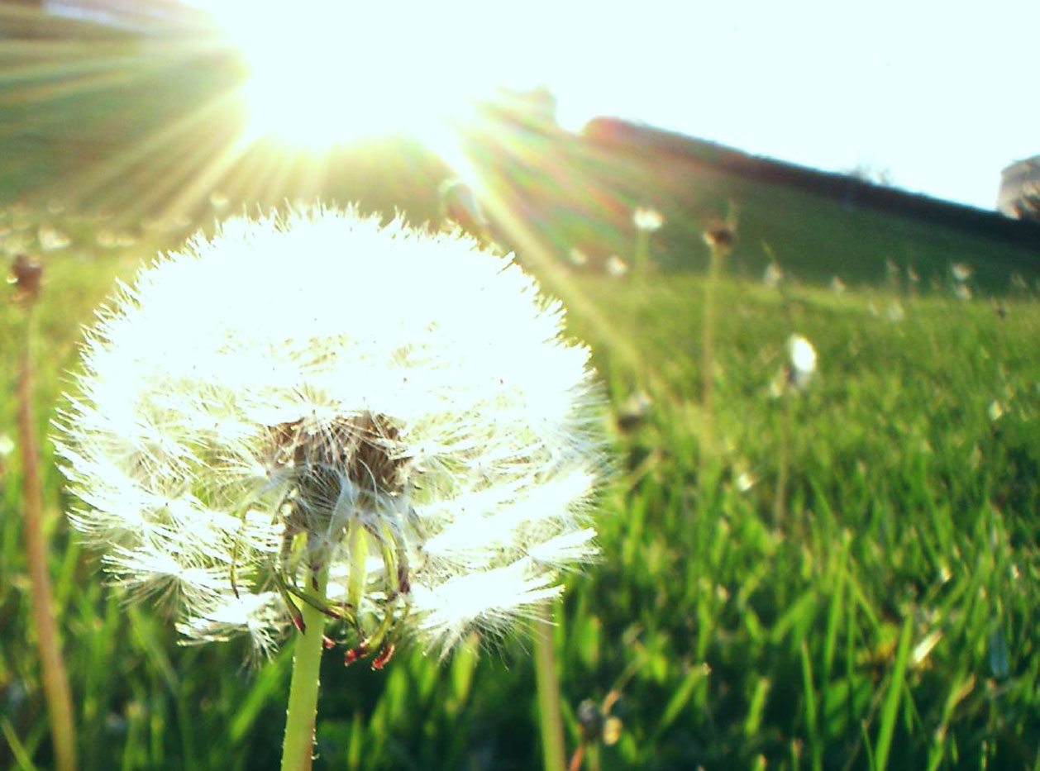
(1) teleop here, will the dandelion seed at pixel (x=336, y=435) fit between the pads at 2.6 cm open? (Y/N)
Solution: N.
